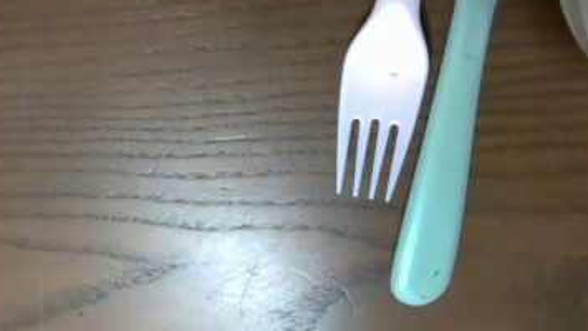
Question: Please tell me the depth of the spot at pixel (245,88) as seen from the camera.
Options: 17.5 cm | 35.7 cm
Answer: 17.5 cm

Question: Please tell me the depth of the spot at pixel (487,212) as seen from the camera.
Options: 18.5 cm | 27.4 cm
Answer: 18.5 cm

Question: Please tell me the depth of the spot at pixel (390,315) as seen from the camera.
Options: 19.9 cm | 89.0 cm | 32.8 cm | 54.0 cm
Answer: 19.9 cm

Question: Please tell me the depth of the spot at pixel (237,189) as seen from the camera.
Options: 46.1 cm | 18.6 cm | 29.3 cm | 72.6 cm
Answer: 18.6 cm

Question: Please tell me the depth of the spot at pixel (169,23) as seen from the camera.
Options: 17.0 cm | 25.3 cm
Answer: 17.0 cm

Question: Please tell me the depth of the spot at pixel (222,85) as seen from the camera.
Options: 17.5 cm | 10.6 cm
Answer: 17.5 cm

